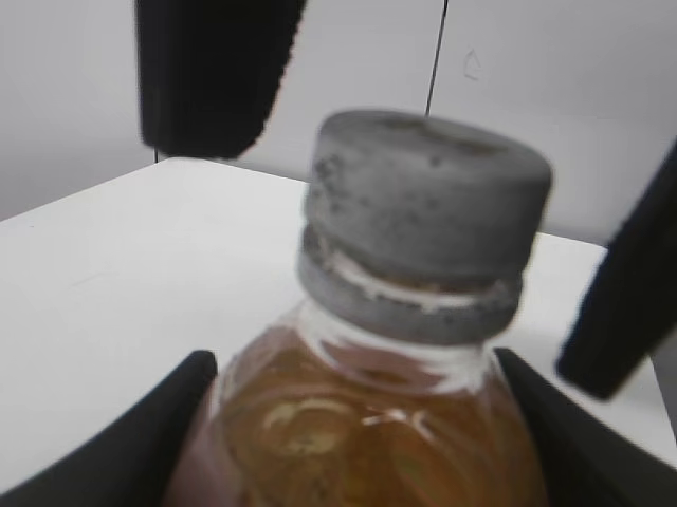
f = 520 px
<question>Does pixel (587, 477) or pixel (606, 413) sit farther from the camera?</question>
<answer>pixel (606, 413)</answer>
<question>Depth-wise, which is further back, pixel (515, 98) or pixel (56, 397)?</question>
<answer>pixel (515, 98)</answer>
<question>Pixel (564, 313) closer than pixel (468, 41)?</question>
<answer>Yes</answer>
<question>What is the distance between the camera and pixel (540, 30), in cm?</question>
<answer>52.6</answer>
